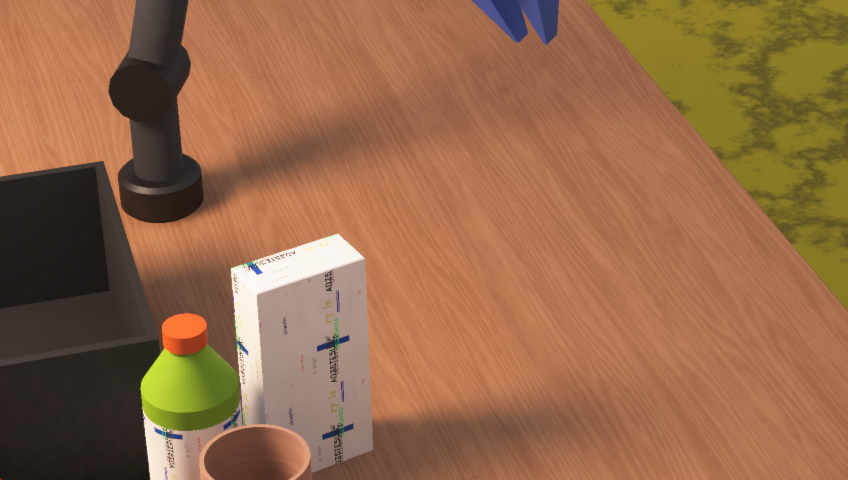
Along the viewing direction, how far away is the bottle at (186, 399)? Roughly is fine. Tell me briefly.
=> Approximately 148cm.
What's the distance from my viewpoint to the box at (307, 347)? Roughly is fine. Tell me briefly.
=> I'd estimate 154cm.
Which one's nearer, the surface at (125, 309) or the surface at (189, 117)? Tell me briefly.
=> The surface at (125, 309) is closer.
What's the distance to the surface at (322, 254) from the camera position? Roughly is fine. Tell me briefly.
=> The surface at (322, 254) sits about 154cm away.
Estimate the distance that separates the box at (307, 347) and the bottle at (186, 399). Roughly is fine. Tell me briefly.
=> ~10cm
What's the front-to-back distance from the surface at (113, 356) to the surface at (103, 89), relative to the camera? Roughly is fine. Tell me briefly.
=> My estimate is 57cm.
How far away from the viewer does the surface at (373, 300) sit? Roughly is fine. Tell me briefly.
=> 179cm.
